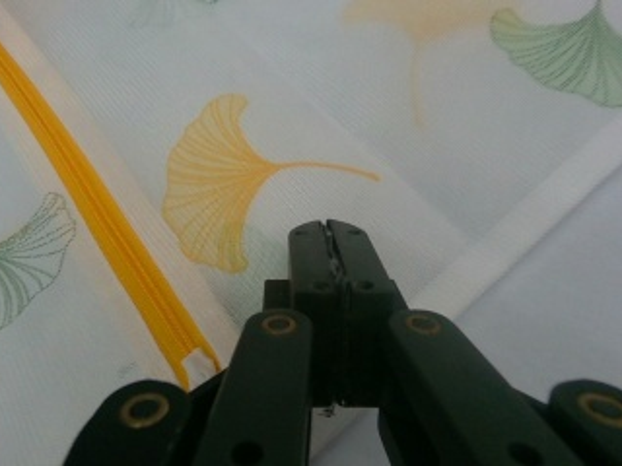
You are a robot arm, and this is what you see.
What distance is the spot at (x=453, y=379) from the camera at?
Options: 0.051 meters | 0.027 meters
0.051 meters

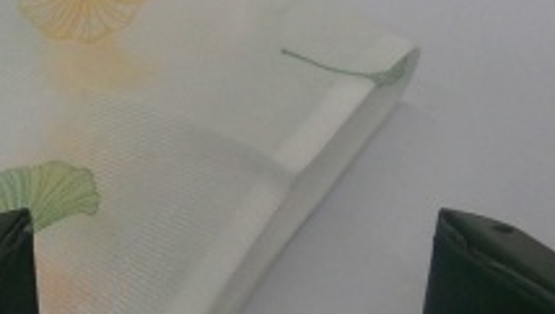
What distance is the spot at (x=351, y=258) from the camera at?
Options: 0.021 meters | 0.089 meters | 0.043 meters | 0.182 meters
0.182 meters

